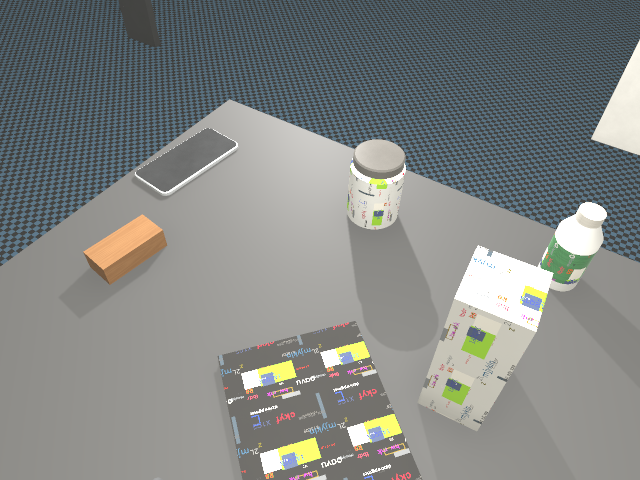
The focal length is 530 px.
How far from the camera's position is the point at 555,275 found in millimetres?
659

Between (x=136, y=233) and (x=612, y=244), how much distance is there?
1.604 m

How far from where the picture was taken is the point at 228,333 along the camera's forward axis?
621 millimetres

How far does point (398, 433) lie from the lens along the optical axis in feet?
1.755

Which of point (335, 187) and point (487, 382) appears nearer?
point (487, 382)

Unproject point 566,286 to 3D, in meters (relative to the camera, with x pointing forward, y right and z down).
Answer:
(0.666, 0.312, 0.059)

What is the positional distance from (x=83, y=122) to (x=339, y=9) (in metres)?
1.524

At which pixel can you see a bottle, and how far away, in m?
(574,246), 0.616 m

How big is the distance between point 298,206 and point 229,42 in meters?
2.105

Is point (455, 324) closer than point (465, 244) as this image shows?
Yes

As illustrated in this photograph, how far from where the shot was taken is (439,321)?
639 millimetres

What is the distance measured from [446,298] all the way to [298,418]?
0.244m

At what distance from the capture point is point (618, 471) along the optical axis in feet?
1.715

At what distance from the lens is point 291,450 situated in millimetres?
521

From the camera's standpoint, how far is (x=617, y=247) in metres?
1.731

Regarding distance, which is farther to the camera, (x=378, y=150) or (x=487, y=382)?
(x=378, y=150)

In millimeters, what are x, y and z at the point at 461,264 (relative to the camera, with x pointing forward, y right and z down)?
(700, 189, 33)

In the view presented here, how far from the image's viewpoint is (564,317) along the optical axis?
2.120ft

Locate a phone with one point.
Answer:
(186, 161)
